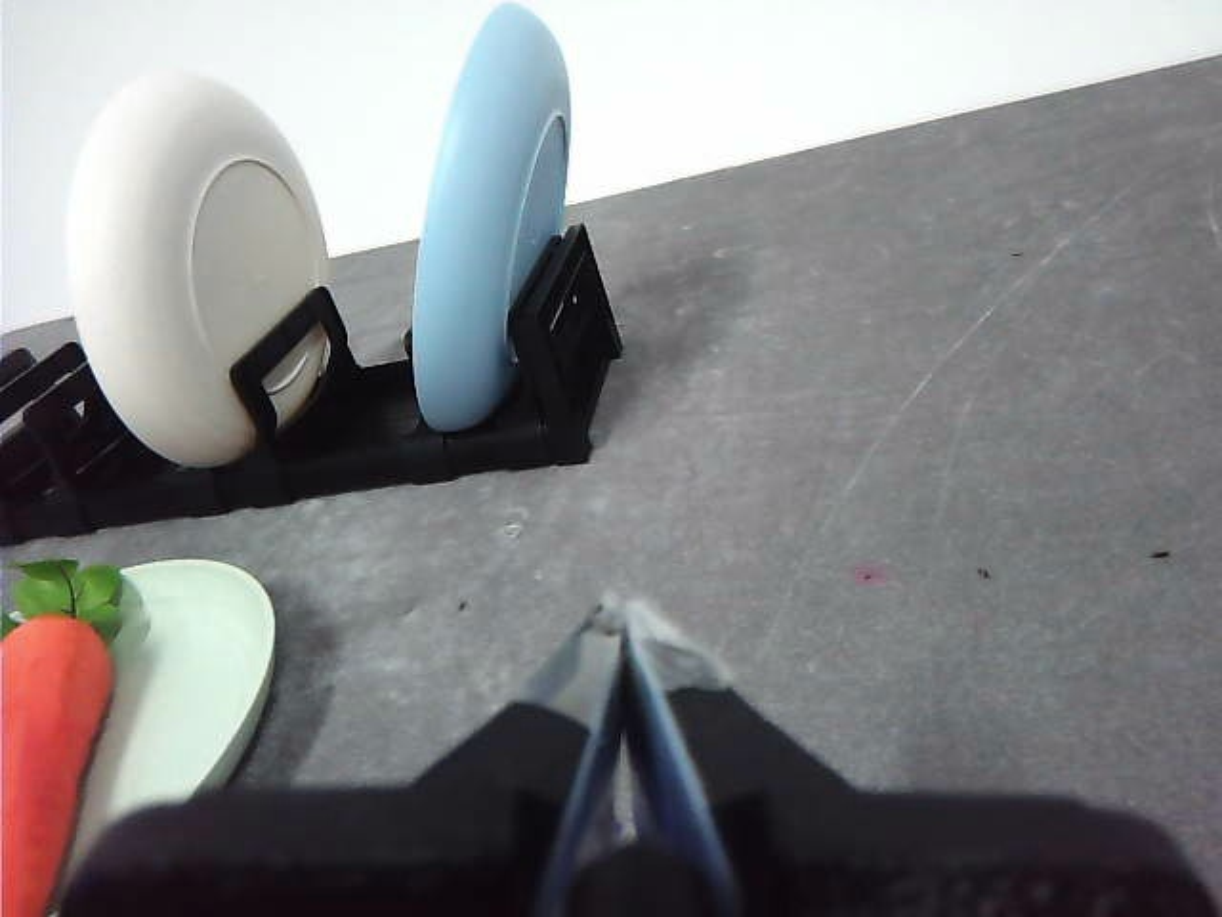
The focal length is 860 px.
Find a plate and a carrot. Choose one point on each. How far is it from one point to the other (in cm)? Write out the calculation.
Plate: pixel (197, 243), depth ~ 39.2 cm
Carrot: pixel (58, 679), depth ~ 32.1 cm
Difference across the image ~ 18.0 cm
Depth difference = 39.2 - 32.1 = 7.1 cm
Total distance = sqrt(difference across the image**2 + depth difference**2) = sqrt(18.0**2 + 7.1**2) = 19.3 cm
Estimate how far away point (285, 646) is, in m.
0.357
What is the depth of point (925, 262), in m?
0.483
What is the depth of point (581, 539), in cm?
36.0
